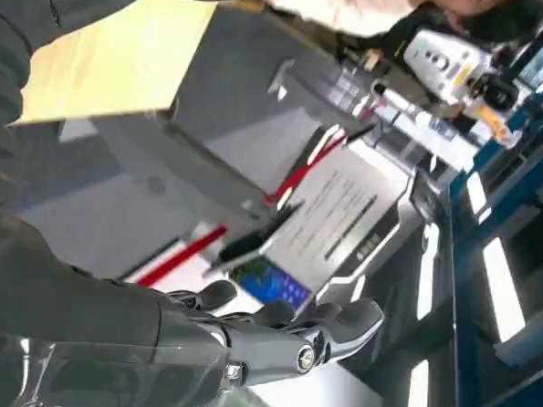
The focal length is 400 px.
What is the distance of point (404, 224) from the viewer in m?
6.928

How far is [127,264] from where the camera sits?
11.156ft

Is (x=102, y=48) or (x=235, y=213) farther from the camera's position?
(x=235, y=213)

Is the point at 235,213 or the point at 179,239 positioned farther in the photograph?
the point at 179,239

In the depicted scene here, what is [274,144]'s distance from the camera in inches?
201.37

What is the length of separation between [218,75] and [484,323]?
9.575ft

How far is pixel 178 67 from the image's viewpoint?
29.44 inches

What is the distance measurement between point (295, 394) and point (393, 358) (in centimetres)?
134.8

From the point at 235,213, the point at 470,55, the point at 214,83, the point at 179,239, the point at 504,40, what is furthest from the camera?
the point at 179,239

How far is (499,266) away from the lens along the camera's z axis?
3.219 m

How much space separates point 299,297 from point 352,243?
1474mm

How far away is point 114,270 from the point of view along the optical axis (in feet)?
10.717

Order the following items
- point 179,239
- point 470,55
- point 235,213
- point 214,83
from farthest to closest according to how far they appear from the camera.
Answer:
point 179,239, point 214,83, point 470,55, point 235,213

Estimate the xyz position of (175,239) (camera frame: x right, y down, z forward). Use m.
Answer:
(-0.976, 0.370, 4.056)

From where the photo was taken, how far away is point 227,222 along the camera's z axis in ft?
5.157

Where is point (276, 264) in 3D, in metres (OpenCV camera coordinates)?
(0.092, 1.203, 7.800)

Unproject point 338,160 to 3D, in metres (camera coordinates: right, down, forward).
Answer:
(1.226, -0.795, 7.257)

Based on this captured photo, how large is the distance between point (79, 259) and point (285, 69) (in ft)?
7.848

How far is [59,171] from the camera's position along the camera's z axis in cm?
193.1

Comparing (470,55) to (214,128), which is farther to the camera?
(214,128)

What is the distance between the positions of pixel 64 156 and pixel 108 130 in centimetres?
39.6

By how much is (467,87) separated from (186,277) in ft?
9.593

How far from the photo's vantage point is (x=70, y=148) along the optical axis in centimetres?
190.1
